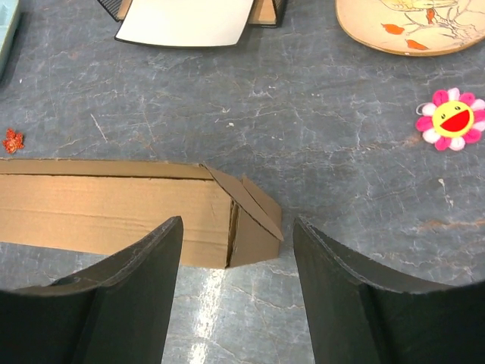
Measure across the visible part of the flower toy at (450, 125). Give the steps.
Physical size ~ 6.4 cm
Opposite edges: (450, 89), (450, 148)
Size in the image = 148 - 89 = 59 px
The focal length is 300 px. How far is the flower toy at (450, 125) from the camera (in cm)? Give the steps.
Depth = focal length * physical size / size in the image = 300 * 6.4 / 59 = 32.5 cm
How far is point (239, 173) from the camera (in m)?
0.398
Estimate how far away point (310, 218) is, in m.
0.360
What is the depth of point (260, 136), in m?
0.401
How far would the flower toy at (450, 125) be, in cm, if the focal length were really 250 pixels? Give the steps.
Depth = focal length * physical size / size in the image = 250 * 6.4 / 59 = 27.1 cm
